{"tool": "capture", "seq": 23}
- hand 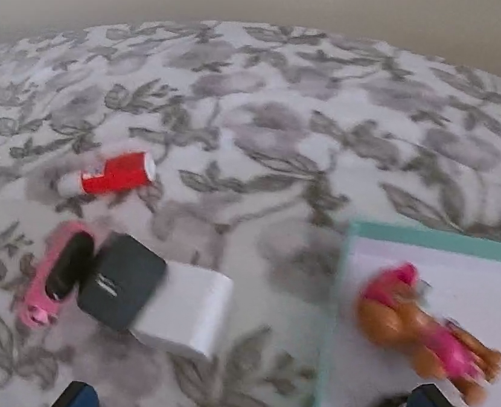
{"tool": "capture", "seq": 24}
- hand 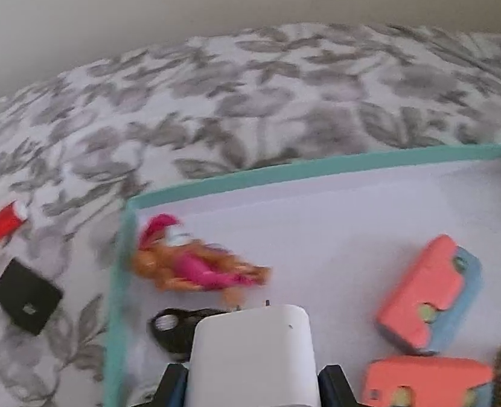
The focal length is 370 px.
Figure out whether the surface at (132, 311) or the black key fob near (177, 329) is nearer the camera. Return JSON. {"estimate": "black key fob near (177, 329)"}
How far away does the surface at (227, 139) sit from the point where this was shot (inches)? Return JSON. {"estimate_in": 11.7}
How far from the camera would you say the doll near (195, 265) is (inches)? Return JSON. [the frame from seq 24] {"estimate_in": 7.7}
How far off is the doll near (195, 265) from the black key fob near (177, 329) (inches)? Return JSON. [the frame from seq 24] {"estimate_in": 1.4}
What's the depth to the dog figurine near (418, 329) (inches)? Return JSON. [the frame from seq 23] {"estimate_in": 5.5}
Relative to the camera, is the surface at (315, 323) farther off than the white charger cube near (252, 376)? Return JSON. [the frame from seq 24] {"estimate": true}
